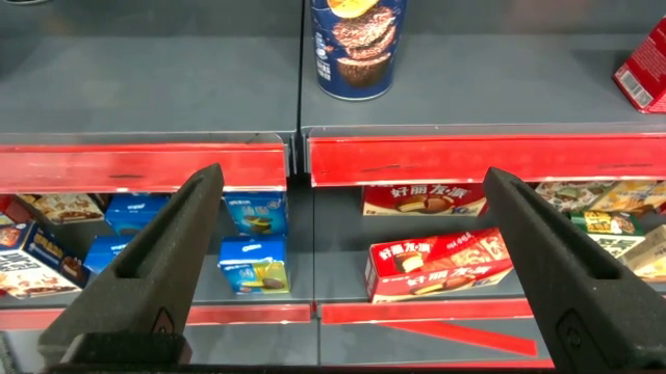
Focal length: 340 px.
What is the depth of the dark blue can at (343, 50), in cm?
25.9
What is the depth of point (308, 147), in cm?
26.6
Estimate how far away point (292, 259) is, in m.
0.591
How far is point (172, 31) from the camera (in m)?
0.338
